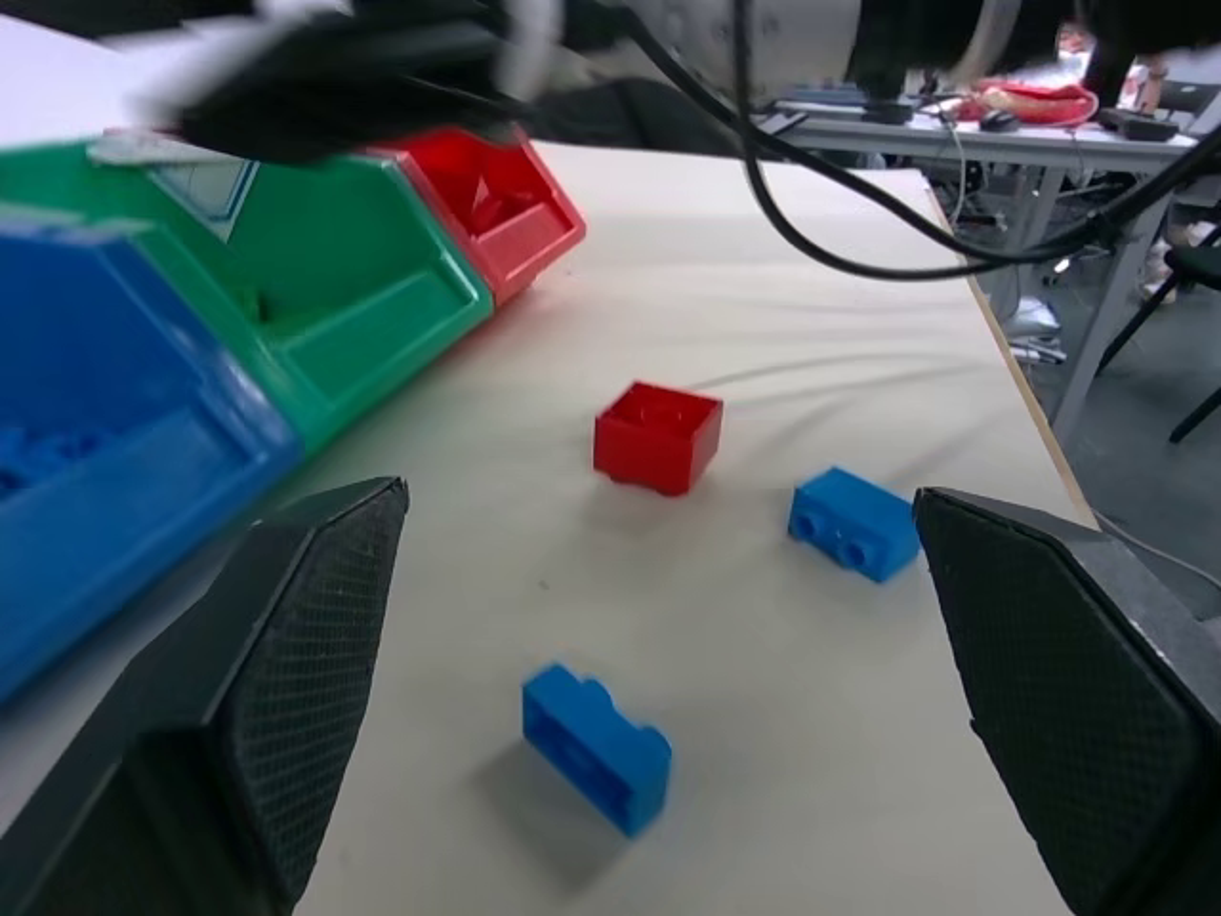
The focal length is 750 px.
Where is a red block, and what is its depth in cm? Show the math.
Location: (659, 434)
Opposite edges: (595, 423), (713, 453)
Size in pixels = √((713 - 595)² + (453 - 423)²) = 122 px
Physical size ≈ 4.0 cm
Depth = focal length × physical size / size in pixels = 750 × 4.0 / 122 = 24.6 cm
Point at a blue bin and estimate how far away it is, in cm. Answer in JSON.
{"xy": [138, 437], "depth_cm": 16.6}
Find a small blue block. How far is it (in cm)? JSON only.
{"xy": [853, 520], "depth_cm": 20.4}
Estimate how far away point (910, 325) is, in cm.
36.4
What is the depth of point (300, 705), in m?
0.07
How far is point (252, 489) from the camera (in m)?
0.18
